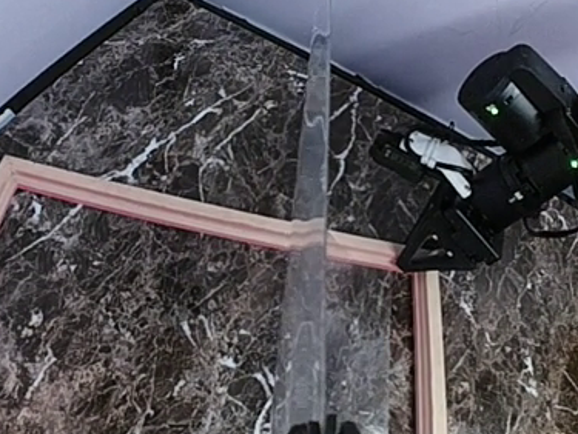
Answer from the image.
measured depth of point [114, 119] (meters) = 0.532
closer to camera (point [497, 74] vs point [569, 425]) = point [497, 74]
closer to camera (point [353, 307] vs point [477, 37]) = point [353, 307]
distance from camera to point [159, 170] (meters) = 0.514
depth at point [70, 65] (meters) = 0.558
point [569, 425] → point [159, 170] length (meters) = 0.490
